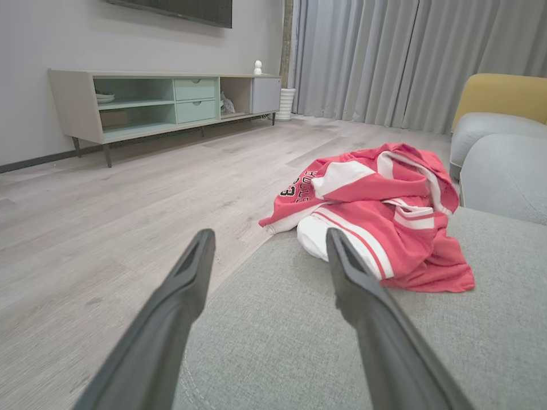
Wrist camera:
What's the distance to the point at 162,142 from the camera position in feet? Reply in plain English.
The point at 162,142 sits 7.2 ft from the camera.

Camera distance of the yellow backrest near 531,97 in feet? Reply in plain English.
Seen from the camera, the yellow backrest near 531,97 lies at a depth of 7.3 ft.

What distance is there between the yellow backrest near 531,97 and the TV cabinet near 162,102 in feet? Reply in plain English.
The real-world distance between the yellow backrest near 531,97 and the TV cabinet near 162,102 is approximately 9.4 ft.

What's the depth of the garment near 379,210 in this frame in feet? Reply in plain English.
The camera is separated from the garment near 379,210 by 1.0 ft.

